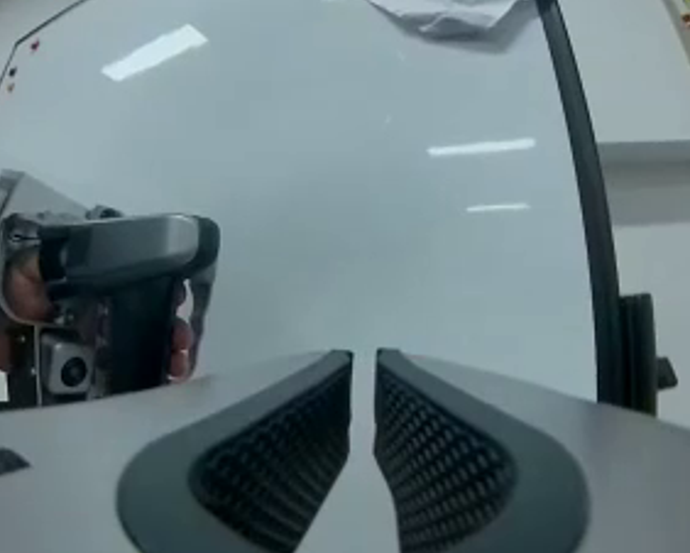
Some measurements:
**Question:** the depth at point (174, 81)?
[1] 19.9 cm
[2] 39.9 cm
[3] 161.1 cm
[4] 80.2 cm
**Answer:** [2] 39.9 cm

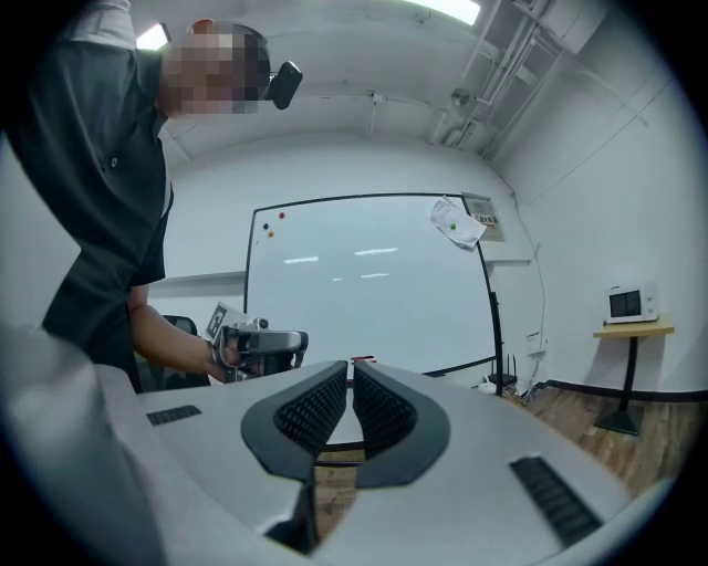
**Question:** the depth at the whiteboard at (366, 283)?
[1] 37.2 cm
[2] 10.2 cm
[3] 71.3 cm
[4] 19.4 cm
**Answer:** [3] 71.3 cm

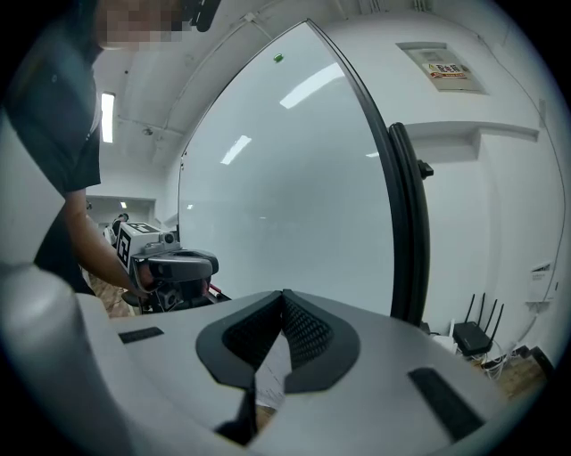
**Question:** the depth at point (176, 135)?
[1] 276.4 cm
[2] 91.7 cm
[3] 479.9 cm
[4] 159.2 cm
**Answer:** [4] 159.2 cm

